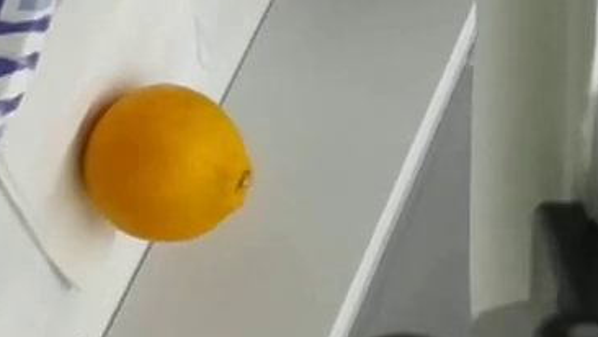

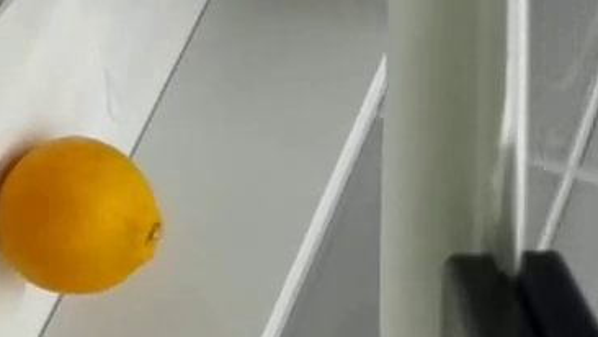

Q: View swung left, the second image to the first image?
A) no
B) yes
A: B)
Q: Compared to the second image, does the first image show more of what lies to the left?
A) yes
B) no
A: A)
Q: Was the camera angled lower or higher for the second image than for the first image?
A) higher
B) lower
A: A)
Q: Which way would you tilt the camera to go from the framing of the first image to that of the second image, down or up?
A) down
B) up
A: B)
